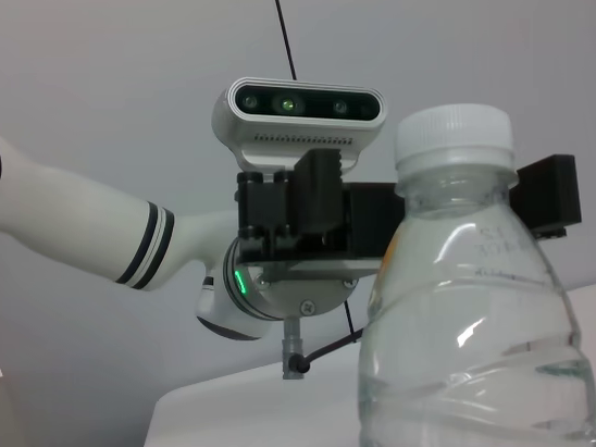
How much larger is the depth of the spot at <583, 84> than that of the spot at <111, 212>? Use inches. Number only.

12.5

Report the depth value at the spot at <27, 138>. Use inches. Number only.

26.9

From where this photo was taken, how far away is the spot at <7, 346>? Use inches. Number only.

28.8

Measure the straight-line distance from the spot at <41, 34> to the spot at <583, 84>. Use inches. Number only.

22.8

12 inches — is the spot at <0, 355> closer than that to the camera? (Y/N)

N.

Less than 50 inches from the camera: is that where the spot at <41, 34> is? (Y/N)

Y.

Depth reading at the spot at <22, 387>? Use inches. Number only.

29.4

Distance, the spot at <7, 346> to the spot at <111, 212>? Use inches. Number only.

15.8

